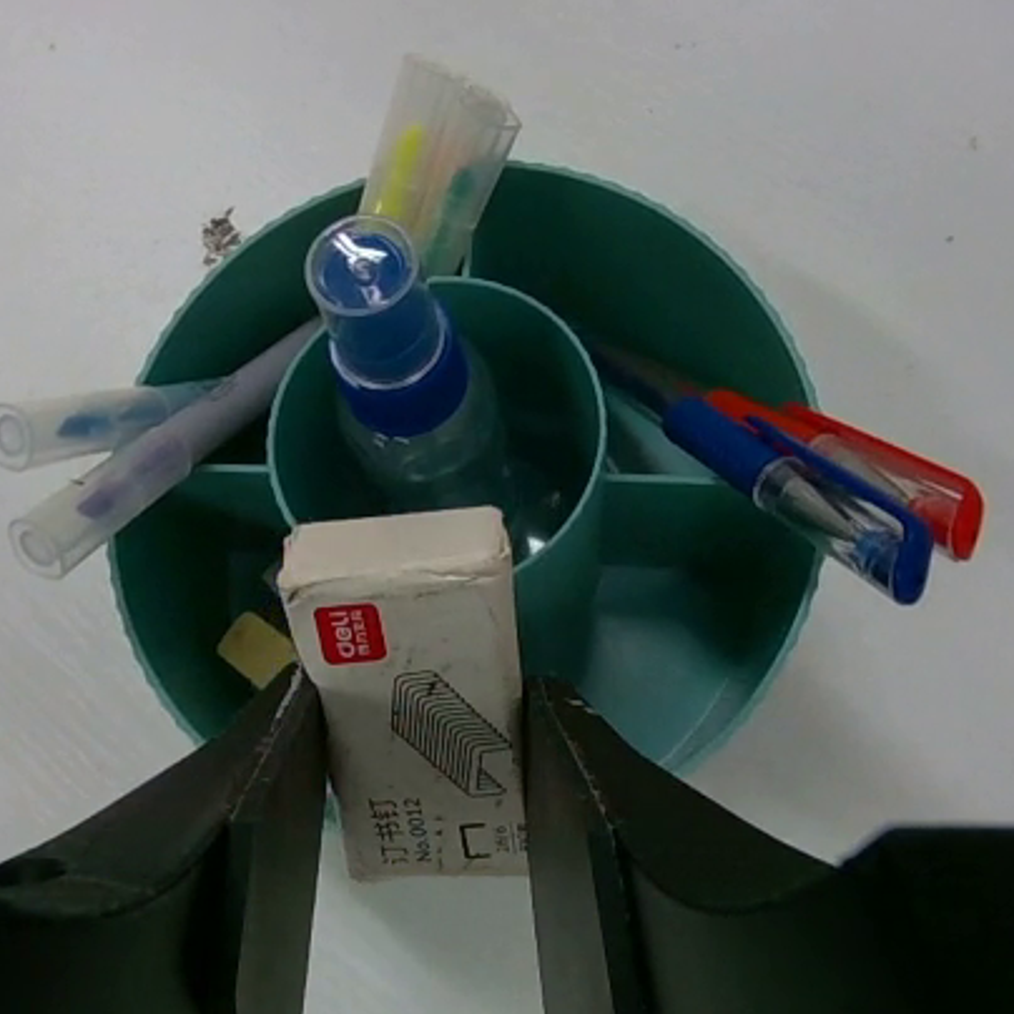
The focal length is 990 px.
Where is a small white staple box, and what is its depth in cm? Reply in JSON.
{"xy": [400, 618], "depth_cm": 12.9}
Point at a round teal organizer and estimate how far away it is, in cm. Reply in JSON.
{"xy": [764, 360], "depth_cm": 21.0}
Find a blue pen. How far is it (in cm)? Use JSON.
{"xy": [789, 488], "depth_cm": 17.2}
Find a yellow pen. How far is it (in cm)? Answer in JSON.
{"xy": [405, 156], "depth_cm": 19.8}
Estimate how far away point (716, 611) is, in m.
0.254
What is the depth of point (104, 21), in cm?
36.9
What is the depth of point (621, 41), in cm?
33.3
